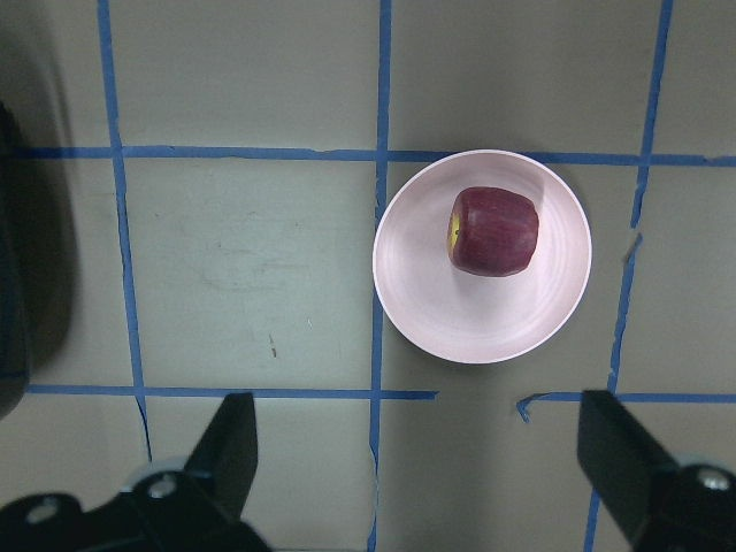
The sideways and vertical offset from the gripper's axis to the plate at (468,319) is 2.7 inches right and 3.1 inches down.
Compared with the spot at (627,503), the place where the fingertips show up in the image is higher.
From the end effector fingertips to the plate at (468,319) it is 14.6 inches.
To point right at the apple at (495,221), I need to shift 3.0 inches right and 1.0 inches up.
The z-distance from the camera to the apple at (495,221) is 16.7 inches.
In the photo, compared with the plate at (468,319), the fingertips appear lower.
